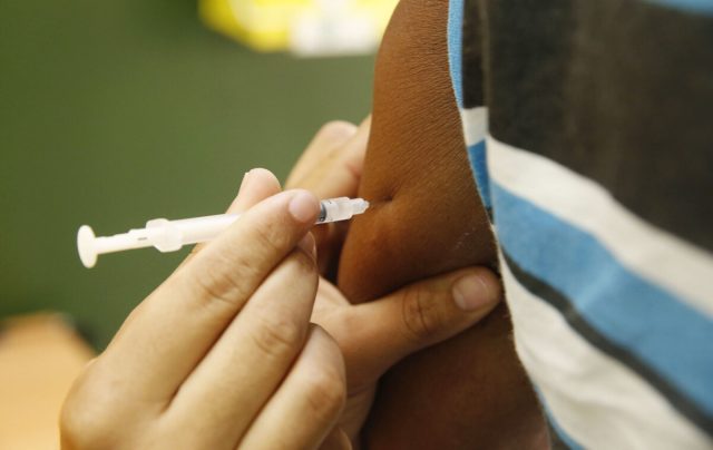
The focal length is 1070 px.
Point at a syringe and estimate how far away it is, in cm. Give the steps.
Location: (191, 231)
Endpoints: (77, 248), (367, 204)
Size in pixels = sqrt((367 - 77)^2 + (248 - 204)^2) = 293 px
Real size ≈ 11.3 cm
Depth = focal length * real size / size in pixels = 1070 * 11.3 / 293 = 41.3 cm
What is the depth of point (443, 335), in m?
0.460
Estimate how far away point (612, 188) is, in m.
0.297
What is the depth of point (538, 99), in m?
0.321
